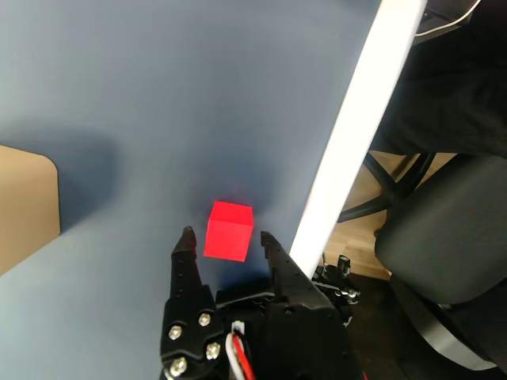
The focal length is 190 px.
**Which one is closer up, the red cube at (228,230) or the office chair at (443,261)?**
Should be the red cube.

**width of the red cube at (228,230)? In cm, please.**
Probably around 3 cm.

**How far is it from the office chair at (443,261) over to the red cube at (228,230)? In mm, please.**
~492 mm

